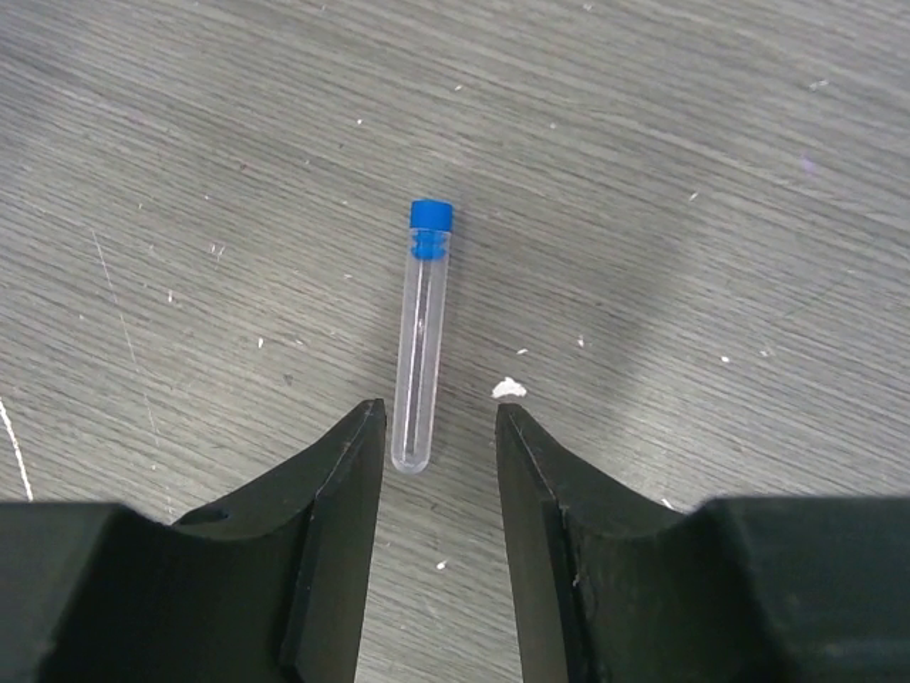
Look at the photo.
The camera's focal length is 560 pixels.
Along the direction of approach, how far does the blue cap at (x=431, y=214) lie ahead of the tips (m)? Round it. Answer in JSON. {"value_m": 0.05}
